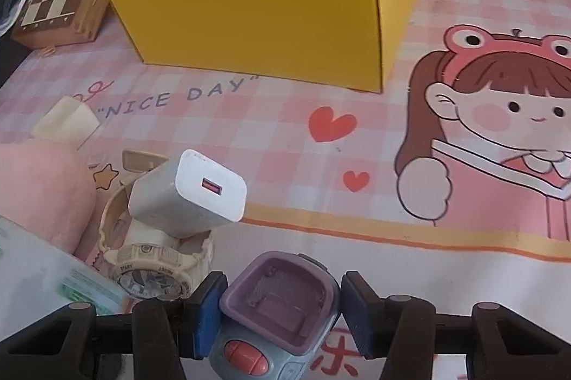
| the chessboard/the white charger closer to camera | The white charger |
